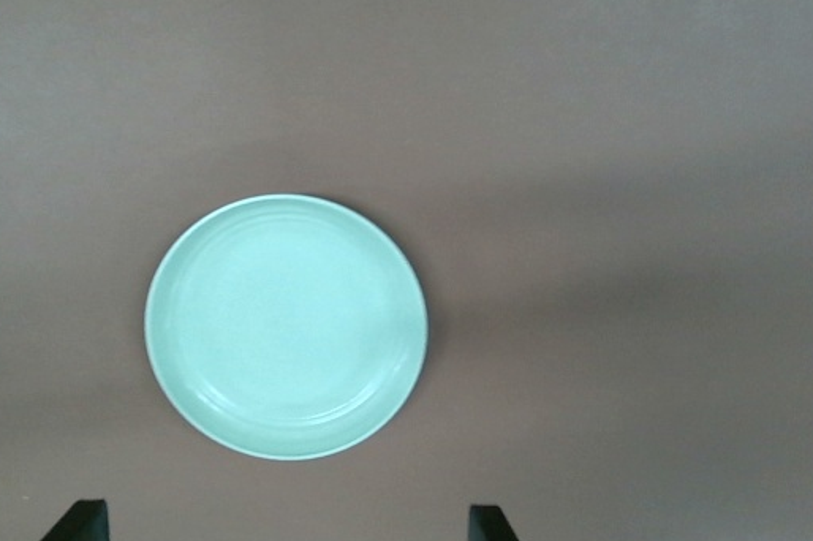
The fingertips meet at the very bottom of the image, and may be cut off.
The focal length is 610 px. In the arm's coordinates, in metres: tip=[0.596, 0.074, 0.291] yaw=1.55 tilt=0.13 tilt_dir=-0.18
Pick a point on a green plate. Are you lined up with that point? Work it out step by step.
Green plate: pixel (287, 328)
Going straight down, the gripper lands at: (323, 280)
Gap right in the image ≈ -0.028 m
Gap up in the image ≈ -0.037 m
Image right, in the arm's axes = (cos(yaw), sin(yaw)) = (cos(1.55), sin(1.55)) = (0.021, 1.000)
Image up, in the arm's axes = (-sin(yaw), cos(yaw)) = (-1.000, 0.021)
Move = gap right · image right + gap up · image up = -0.028 · (0.021, 1.000) + (-0.037) · (-1.000, 0.021) = (0.036, -0.029) m
Goal = tip + move = (0.596, 0.074) + (0.036, -0.029) = (0.632, 0.045) m
Distance to move = √(0.036² + (-0.029)²) = 0.046 m
Lined up (within 0.02 m)? 0.046 ≥ 0.02, so no
